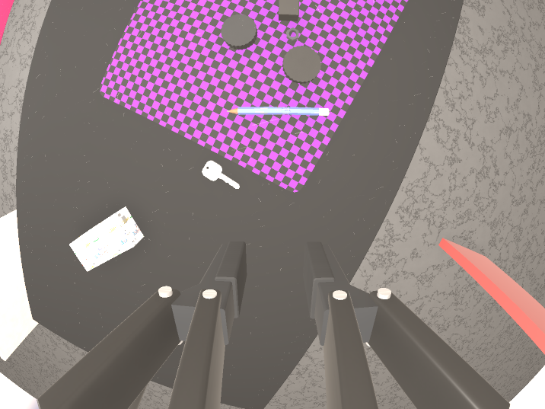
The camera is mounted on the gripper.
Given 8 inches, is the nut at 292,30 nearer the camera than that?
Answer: No
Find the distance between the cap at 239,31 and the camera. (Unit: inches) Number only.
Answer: 12.0
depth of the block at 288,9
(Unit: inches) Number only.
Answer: 11.4
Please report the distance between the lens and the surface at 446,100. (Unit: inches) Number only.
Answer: 41.8
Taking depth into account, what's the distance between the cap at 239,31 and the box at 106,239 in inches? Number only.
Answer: 14.3
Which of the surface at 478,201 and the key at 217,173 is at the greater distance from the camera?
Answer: surface at 478,201
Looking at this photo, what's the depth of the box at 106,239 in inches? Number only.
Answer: 15.0
